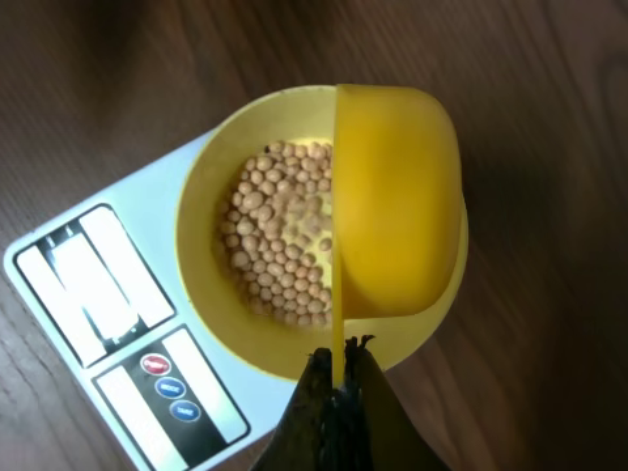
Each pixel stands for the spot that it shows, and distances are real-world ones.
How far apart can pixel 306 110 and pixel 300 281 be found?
7.9cm

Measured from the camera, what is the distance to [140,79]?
0.773 feet

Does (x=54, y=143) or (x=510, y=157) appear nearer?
(x=54, y=143)

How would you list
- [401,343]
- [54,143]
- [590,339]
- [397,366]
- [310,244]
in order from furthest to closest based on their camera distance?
[590,339] → [397,366] → [54,143] → [310,244] → [401,343]

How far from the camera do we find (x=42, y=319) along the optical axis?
0.217 meters

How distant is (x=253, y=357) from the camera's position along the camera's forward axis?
16.9 cm

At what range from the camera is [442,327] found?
0.873 ft

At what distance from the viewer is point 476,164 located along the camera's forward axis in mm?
269

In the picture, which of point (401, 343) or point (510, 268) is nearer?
point (401, 343)

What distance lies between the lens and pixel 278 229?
0.200 m

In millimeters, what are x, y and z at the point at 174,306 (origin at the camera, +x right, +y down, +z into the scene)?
(-71, 37, 220)

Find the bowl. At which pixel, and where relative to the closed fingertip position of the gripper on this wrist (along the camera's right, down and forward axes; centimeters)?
(203, 267), offset (-4.8, -2.1, 8.3)

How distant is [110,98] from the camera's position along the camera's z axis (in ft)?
0.765

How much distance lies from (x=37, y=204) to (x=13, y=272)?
0.123 feet

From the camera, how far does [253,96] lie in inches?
9.68

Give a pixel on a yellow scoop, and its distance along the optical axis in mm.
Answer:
[397, 196], 93 mm

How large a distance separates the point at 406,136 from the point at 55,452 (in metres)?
0.251

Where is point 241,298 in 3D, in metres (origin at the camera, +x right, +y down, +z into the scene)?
(-0.033, 0.029, 0.196)

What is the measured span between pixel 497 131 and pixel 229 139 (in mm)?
186

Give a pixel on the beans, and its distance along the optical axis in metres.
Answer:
(280, 242), 0.200 metres
